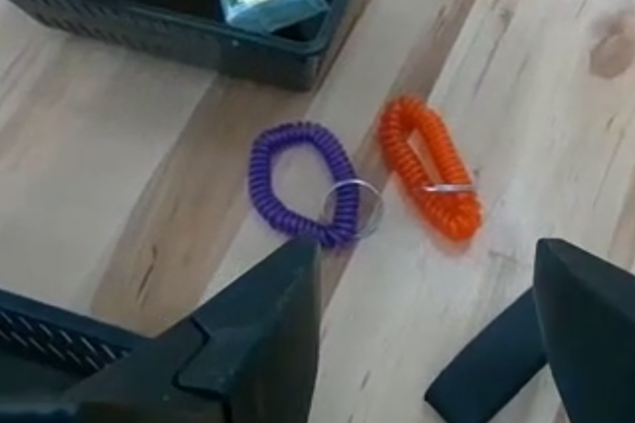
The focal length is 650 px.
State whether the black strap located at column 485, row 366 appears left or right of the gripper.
Should be right.
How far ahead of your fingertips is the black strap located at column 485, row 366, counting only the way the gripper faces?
Looks like 0.083 meters.
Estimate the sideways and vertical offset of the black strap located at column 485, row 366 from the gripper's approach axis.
It's 0.030 meters right and 0.083 meters down in the gripper's frame.
